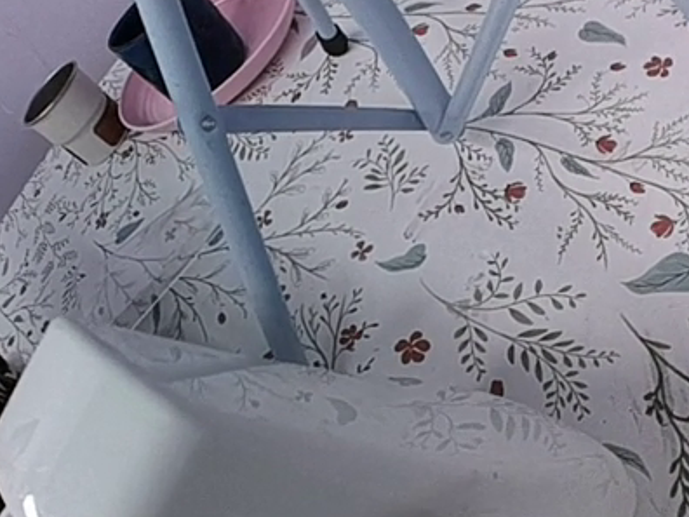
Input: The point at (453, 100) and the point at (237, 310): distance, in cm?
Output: 17.4 cm.
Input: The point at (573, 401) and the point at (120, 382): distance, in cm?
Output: 20.5 cm.
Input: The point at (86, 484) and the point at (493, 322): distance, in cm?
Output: 22.4 cm.
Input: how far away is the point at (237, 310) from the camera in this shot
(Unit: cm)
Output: 34.6 cm.
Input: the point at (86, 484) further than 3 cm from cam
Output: Yes.
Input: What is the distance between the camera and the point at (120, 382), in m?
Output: 0.063 m.
